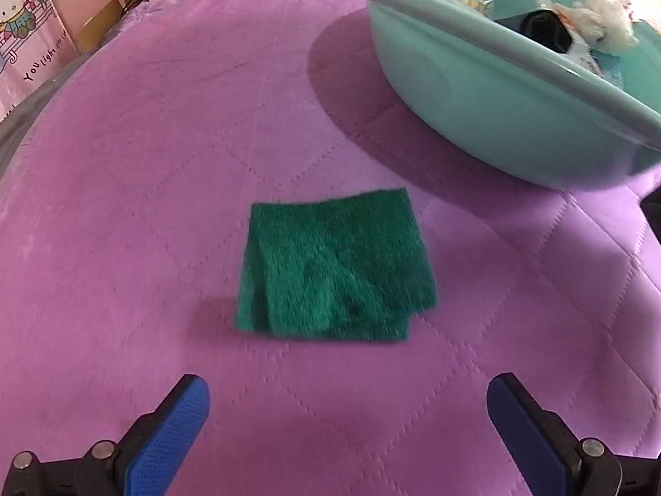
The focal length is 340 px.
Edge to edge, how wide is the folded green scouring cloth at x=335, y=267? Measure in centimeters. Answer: 7.7cm.
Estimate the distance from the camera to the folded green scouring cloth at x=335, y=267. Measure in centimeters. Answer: 13.9cm.
